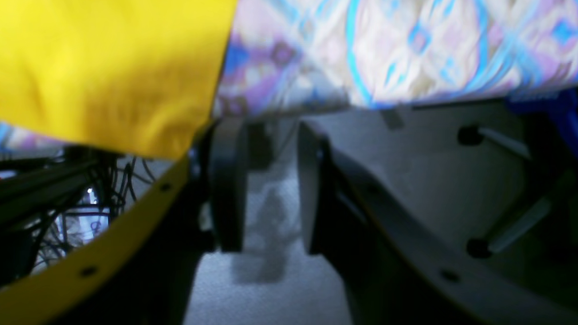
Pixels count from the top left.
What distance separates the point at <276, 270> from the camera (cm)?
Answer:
95.1 cm
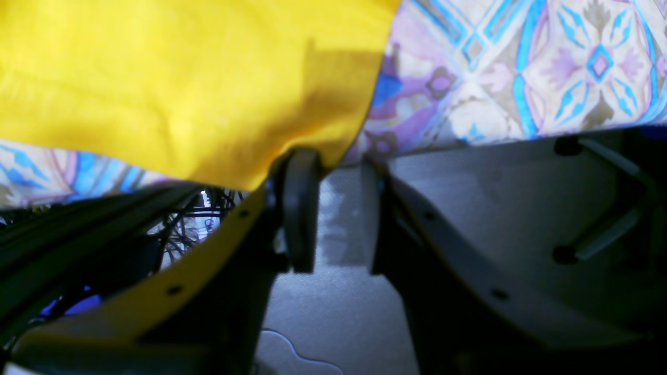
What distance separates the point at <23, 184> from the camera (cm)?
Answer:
10.2 cm
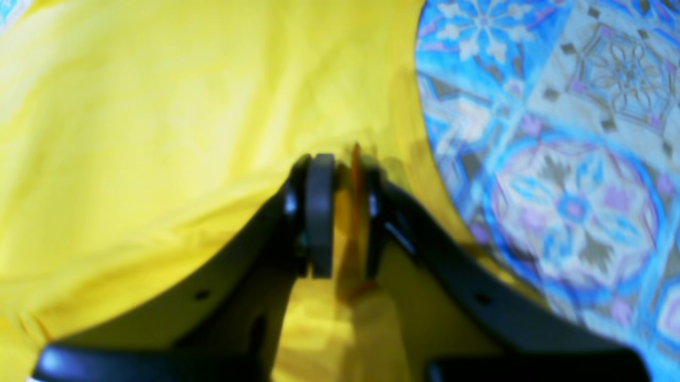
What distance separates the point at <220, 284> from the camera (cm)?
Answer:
6.1 cm
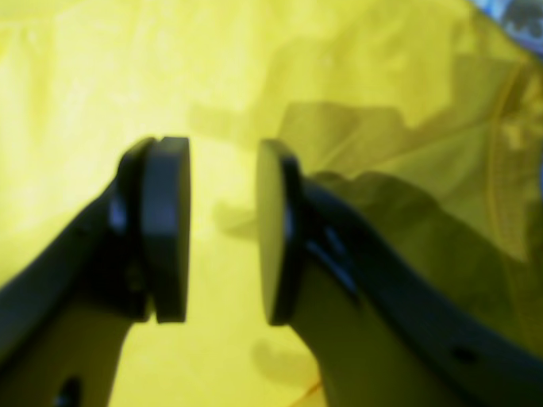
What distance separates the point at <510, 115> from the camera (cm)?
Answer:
17.3 cm
